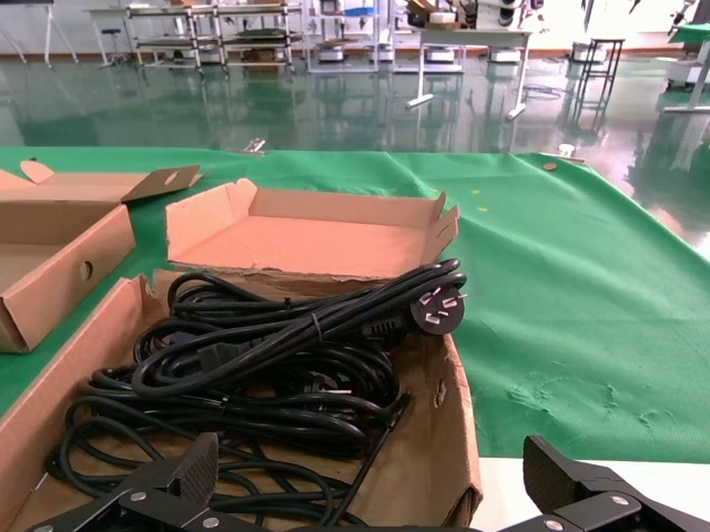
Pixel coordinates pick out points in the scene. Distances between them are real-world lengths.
What is the Euclidean distance between the spot at (27, 81) and the spot at (508, 74)?
approximately 16.5 ft
What is the Euclidean distance between the spot at (193, 347) and the spot at (602, 201)?
approximately 1.7 ft
What is the Euclidean distance between the spot at (211, 125) and the spot at (143, 109)?
approximately 3.1 ft
Give the depth of the spot at (602, 201) relative to the camera.
approximately 1.8 ft
I want to know how far the spot at (193, 347) is from the camera.
approximately 0.9 ft
